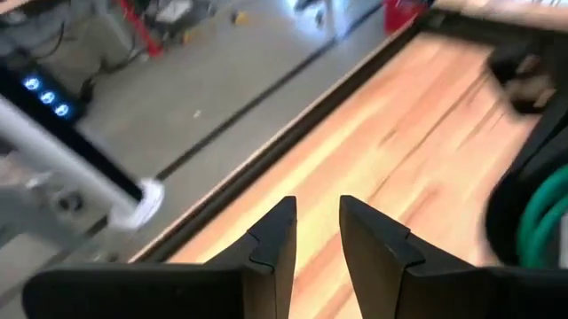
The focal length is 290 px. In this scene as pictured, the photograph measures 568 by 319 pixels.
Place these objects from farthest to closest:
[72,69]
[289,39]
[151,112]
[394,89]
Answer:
[72,69], [289,39], [151,112], [394,89]

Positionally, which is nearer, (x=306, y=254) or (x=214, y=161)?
(x=306, y=254)

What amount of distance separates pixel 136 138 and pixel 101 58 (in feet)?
4.842

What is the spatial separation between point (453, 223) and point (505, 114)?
19.1 cm

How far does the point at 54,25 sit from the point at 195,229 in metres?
3.332

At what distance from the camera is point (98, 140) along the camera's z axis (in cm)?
207.1

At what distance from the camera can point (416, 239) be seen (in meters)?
0.070

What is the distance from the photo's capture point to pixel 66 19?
2665mm

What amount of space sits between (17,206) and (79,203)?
0.751 metres

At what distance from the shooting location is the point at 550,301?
35 mm

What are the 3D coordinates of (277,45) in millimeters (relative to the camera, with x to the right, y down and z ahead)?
(-75, -942, 2313)

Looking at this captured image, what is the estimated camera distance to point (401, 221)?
334 mm

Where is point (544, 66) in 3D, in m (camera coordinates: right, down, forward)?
(0.153, -0.057, 0.168)

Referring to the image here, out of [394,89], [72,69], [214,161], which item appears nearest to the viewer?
[394,89]

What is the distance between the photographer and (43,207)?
103.0cm

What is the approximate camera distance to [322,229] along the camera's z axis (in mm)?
351

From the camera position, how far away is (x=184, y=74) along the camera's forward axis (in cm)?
236.9

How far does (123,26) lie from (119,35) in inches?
3.93

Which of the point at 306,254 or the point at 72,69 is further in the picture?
the point at 72,69

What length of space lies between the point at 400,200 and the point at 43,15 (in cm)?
350.1

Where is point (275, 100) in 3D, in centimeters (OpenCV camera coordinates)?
(-7.2, -40.1, 186.7)

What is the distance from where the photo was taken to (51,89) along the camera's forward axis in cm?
218.6

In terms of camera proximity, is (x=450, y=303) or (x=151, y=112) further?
(x=151, y=112)
